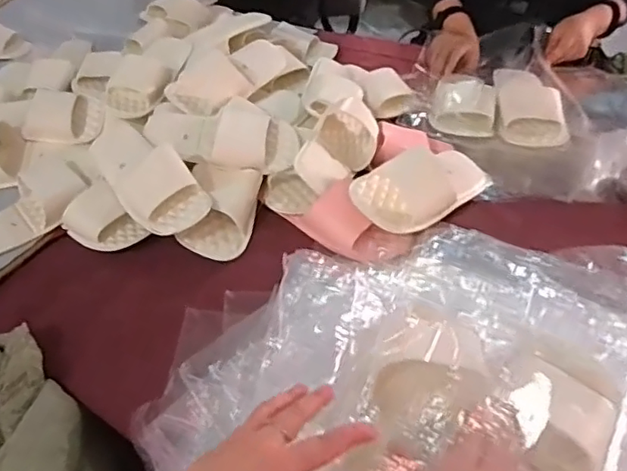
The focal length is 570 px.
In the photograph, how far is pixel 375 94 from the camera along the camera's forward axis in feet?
3.440

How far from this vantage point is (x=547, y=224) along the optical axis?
0.859 meters

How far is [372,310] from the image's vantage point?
2.126 feet

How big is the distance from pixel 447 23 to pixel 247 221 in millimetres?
714

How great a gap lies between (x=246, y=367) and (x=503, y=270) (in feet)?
1.113

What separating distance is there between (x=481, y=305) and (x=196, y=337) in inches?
12.80

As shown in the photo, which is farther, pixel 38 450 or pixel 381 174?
pixel 381 174

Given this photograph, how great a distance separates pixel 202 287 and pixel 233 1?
3.424 feet

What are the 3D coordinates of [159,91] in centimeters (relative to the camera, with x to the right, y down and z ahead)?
(-26.3, -24.6, 91.8)

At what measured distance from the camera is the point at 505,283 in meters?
0.725

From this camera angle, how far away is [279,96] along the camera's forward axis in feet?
3.282

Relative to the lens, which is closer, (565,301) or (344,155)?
(565,301)

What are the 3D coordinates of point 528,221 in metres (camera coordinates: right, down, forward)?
(0.284, -0.024, 0.863)

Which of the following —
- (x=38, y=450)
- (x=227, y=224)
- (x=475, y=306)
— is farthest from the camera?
(x=227, y=224)

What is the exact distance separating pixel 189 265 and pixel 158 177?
13.0 cm

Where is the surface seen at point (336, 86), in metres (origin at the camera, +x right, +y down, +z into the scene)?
(0.034, -0.265, 1.014)

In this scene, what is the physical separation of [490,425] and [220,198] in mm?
436

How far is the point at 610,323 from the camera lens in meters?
0.695

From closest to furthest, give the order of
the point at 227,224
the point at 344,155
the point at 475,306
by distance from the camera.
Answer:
the point at 475,306, the point at 227,224, the point at 344,155

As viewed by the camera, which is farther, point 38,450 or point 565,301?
point 565,301

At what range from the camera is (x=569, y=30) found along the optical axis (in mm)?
1159

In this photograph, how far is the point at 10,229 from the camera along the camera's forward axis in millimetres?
773

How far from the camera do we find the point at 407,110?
1.061 m
